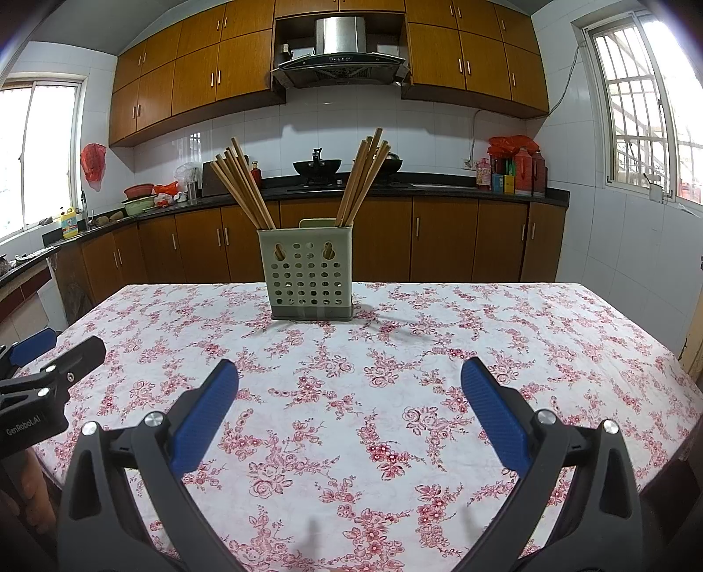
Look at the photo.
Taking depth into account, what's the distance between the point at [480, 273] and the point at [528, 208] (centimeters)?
They're about 53.8 cm apart.
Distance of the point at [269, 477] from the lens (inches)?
Roughly 6.7 in from the viewpoint.
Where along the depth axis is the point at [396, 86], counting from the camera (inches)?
Estimated at 63.1 in.
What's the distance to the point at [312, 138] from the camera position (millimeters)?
1775 mm from the camera.
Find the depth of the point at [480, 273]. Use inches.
About 61.8 in from the camera.
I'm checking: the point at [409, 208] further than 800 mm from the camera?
Yes
